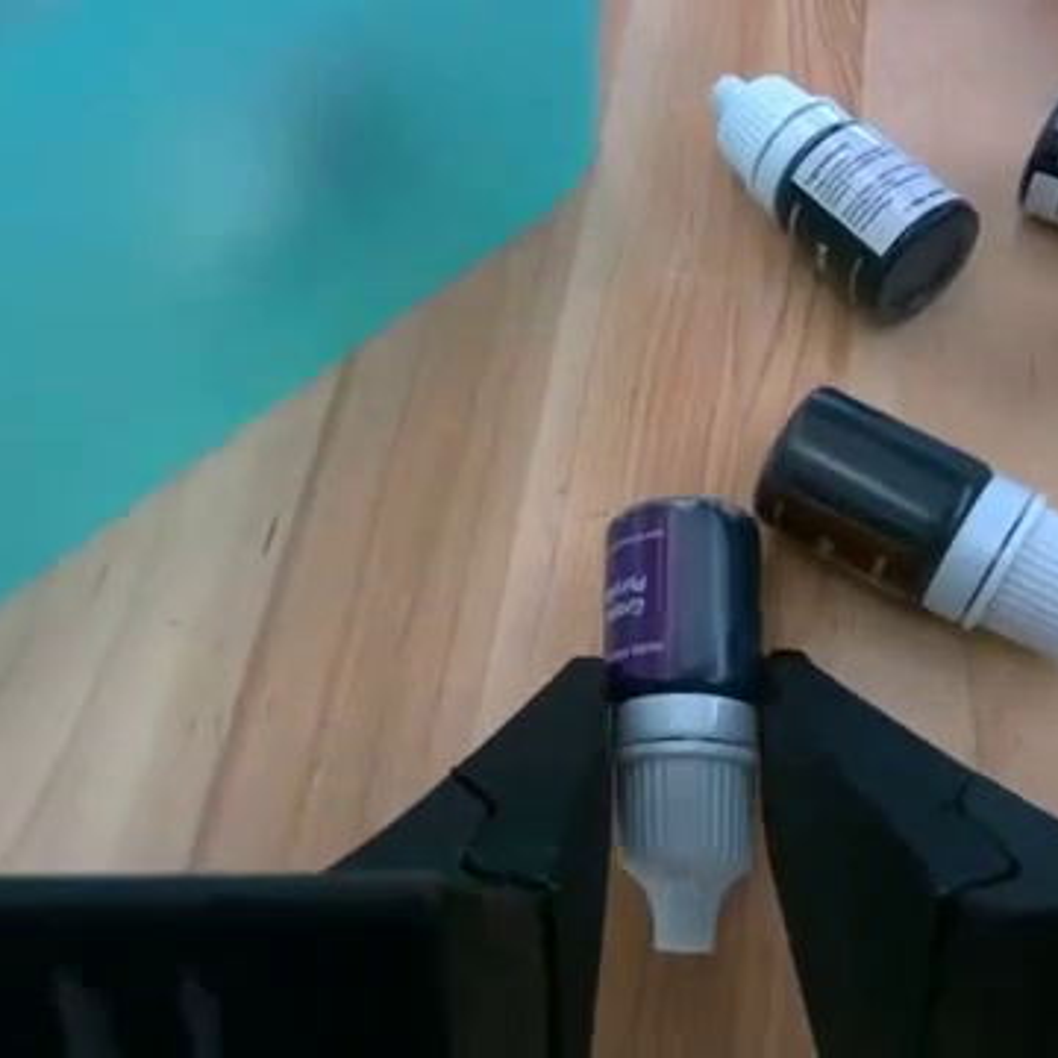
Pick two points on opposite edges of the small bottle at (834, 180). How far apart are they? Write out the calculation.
Physical size ≈ 1.7 cm
Opposite edges: (791, 230), (876, 133)
Size in pixels = √((876 - 791)² + (230 - 133)²) = 129 px
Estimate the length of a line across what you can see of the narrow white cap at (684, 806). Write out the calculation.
Physical size ≈ 2.6 cm
Opposite edges: (679, 953), (688, 695)
Size in pixels = √((688 - 679)² + (953 - 695)²) = 258 px
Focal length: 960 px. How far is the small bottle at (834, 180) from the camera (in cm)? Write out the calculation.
Distance = focal length × physical size / size in pixels = 960 × 1.7 / 129 = 12.7 cm
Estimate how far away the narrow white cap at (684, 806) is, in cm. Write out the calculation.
Distance = focal length × physical size / size in pixels = 960 × 2.6 / 258 = 9.7 cm
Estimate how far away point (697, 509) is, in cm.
10.8
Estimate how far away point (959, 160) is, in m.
0.150
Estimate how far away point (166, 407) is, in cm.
13.3
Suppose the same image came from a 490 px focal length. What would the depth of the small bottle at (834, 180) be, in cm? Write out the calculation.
Distance = focal length × physical size / size in pixels = 490 × 1.7 / 129 = 6.5 cm
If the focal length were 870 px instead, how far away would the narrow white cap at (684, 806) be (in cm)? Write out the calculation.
Distance = focal length × physical size / size in pixels = 870 × 2.6 / 258 = 8.8 cm
